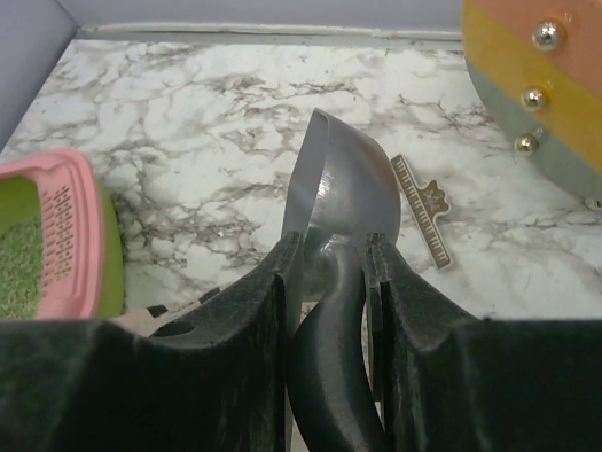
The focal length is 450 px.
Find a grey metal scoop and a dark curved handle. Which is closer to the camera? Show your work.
Grey metal scoop: at (343, 188), depth ≈ 16.5 cm
Dark curved handle: at (333, 403), depth ≈ 8.9 cm
Comparison: 8.9 < 16.5
Closer: dark curved handle
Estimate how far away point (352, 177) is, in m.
0.169
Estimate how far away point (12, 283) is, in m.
0.596
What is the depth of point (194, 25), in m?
0.758
